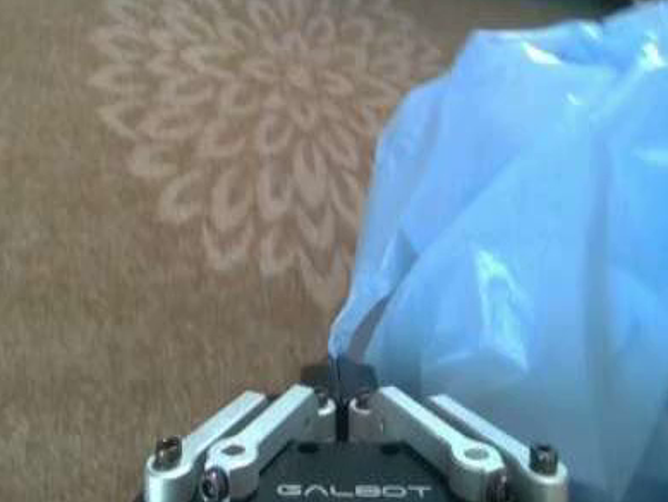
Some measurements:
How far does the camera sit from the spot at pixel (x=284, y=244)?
roughly 51.7 cm
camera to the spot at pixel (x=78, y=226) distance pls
roughly 45.3 cm
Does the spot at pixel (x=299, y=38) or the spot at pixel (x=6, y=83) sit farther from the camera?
the spot at pixel (x=299, y=38)
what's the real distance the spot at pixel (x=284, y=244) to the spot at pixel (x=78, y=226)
roughly 17.8 cm
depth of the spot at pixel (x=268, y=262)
roughly 50.2 cm
